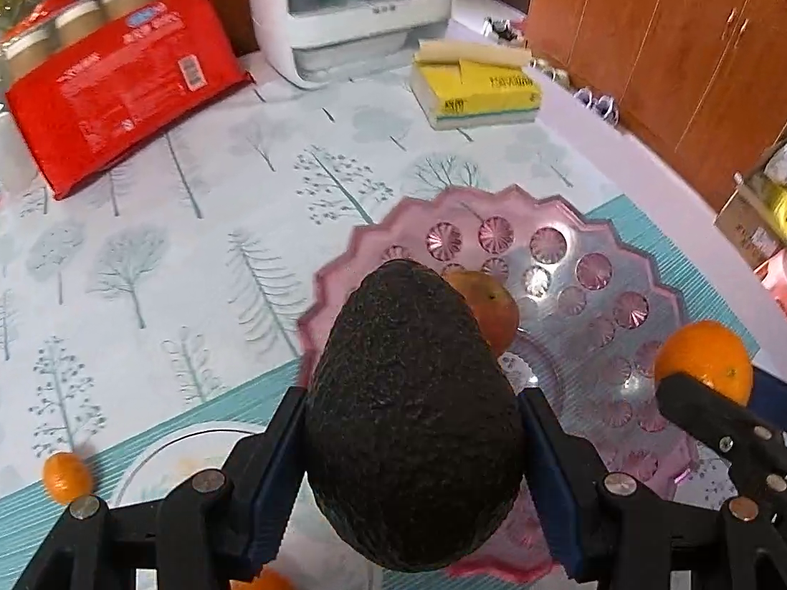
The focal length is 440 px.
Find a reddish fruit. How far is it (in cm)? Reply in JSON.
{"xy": [490, 303], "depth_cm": 29.0}
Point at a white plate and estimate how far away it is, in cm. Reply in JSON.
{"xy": [153, 460], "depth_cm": 26.9}
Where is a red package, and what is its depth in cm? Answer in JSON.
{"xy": [125, 88], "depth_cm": 39.1}
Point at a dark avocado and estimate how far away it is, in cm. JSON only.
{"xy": [411, 417], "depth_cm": 8.6}
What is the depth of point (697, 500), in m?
0.267
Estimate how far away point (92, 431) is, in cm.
27.3
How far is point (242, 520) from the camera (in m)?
0.067
